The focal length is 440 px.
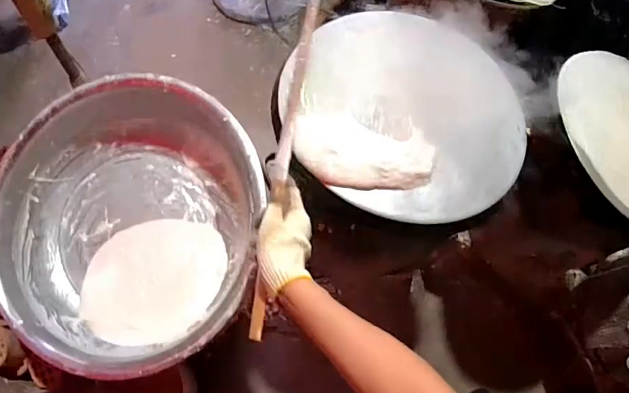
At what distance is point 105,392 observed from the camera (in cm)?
90.5

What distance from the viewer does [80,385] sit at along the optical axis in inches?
35.20

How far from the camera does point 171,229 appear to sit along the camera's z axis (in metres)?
0.790

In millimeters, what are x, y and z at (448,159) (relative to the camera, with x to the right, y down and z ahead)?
(185, -56, 586)

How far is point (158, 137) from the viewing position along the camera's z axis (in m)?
0.835

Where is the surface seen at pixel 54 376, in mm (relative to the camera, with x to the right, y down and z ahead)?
(-562, 357, 750)

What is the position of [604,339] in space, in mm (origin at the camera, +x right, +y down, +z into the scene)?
(760, 334, 905)

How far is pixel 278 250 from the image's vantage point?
1.555 feet

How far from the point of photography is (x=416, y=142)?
58.3 centimetres

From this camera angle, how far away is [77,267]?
0.746m

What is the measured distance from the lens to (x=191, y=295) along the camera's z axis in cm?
74.7

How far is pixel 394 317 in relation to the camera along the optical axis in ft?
4.328
